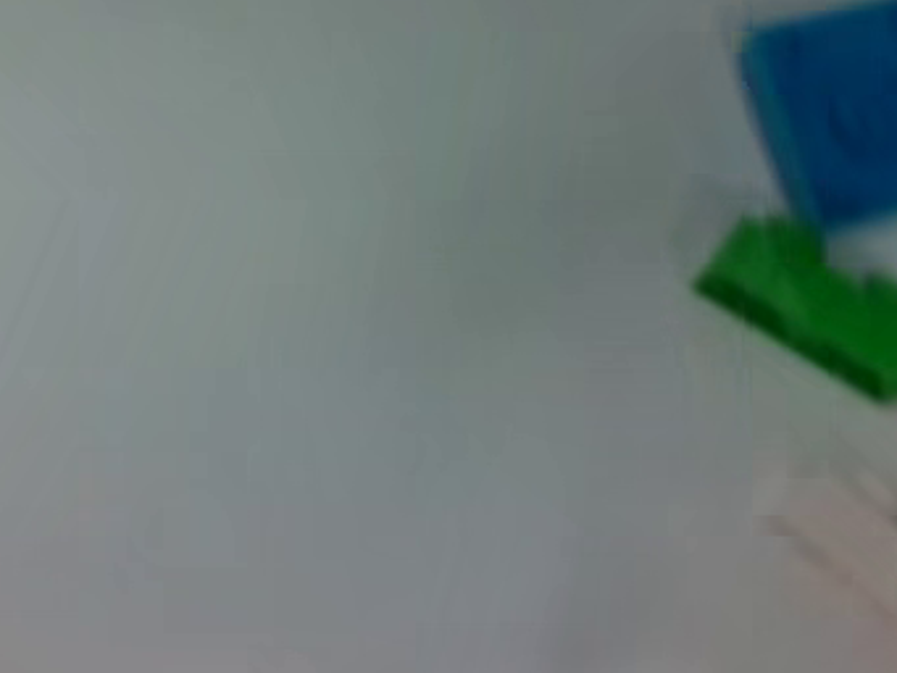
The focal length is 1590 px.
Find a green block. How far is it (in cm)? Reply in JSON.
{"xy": [824, 306], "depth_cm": 22.1}
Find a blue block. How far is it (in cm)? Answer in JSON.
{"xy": [885, 109], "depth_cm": 23.5}
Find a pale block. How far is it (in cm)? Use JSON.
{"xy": [893, 556], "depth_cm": 22.2}
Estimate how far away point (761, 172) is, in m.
0.244
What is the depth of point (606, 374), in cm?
23.7
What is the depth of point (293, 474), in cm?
23.6
